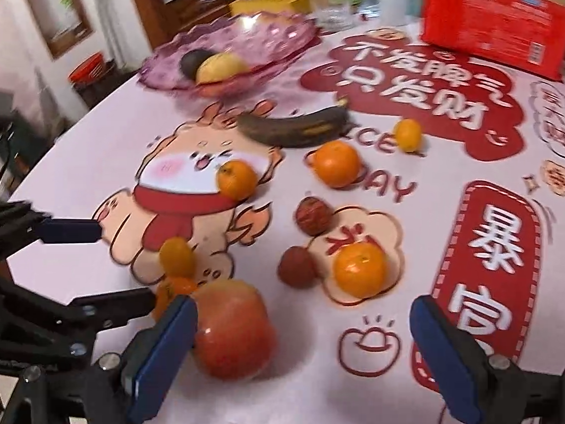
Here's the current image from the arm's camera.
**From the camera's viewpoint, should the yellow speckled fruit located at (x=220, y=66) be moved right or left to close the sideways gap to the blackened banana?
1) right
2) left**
1

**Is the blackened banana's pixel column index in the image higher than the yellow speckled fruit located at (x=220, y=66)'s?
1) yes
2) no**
1

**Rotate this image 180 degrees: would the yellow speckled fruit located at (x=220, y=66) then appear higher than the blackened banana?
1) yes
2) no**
2

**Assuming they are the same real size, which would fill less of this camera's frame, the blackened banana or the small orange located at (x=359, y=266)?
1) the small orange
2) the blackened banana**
2

